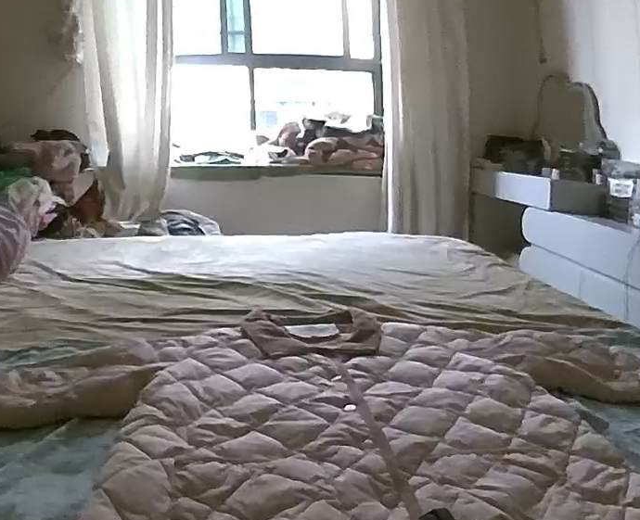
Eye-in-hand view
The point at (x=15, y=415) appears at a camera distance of 23.6 in.
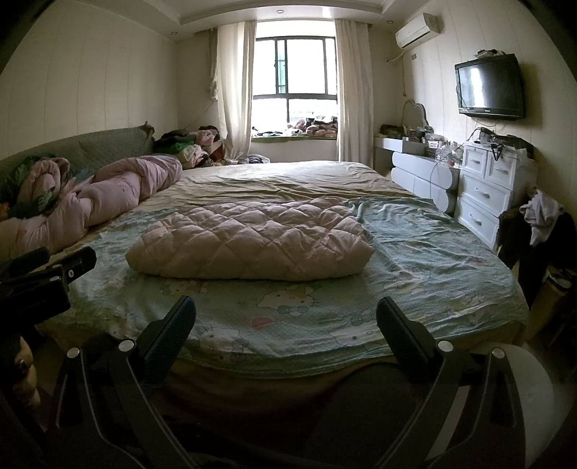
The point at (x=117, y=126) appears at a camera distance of 61.1 in.
